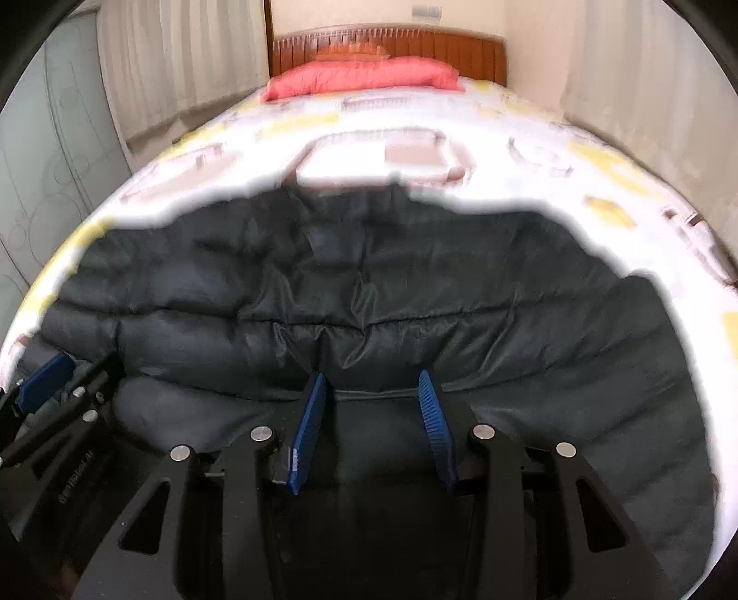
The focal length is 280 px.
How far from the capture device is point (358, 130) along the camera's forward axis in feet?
1.68

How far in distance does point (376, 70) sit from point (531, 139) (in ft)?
2.74

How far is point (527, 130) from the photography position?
23.45 inches

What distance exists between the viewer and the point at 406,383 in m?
0.12

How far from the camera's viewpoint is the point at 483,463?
6.5 centimetres

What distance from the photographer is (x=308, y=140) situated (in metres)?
0.49

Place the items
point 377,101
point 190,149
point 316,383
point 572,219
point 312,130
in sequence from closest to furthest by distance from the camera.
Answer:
point 316,383, point 572,219, point 312,130, point 190,149, point 377,101

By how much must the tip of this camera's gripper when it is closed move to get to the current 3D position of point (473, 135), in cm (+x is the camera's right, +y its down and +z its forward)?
(20.9, -40.7, 36.2)

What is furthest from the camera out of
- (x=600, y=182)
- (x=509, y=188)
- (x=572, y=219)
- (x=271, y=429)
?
(x=600, y=182)

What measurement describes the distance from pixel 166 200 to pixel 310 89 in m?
0.95

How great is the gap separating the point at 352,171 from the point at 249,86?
1598 millimetres

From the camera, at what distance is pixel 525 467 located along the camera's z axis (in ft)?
0.20

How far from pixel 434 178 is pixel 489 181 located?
0.08 meters

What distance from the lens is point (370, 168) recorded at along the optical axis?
0.36 meters

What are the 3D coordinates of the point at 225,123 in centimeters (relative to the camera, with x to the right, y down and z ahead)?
(-60.3, -76.5, 85.2)

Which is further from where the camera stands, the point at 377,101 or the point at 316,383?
the point at 377,101

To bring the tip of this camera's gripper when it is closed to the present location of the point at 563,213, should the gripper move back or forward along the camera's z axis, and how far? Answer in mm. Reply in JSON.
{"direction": "forward", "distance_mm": 156}

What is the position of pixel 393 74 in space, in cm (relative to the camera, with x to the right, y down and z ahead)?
(8.3, -101.1, 89.9)

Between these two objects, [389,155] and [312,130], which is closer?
[389,155]

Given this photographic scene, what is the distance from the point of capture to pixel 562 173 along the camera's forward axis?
14.91 inches

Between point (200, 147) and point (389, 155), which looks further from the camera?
point (200, 147)

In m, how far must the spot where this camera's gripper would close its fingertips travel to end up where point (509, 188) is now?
0.33

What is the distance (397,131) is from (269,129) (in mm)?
363

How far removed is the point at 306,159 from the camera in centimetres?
40.3

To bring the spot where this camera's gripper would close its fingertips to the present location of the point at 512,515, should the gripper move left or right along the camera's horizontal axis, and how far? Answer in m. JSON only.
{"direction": "right", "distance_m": 0.029}

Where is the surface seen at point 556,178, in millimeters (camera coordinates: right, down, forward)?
(301, -219, 359)

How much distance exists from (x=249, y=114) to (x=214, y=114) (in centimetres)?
82.8
